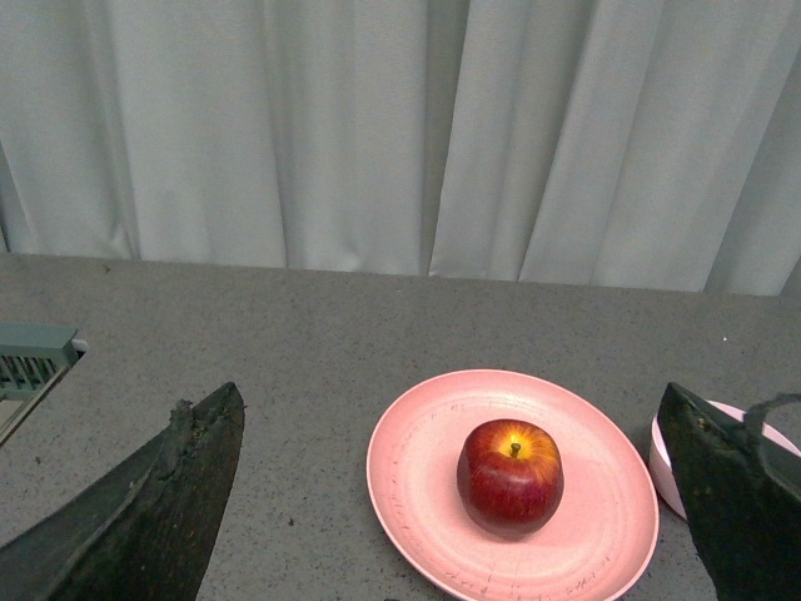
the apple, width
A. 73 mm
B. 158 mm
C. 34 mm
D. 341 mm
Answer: A
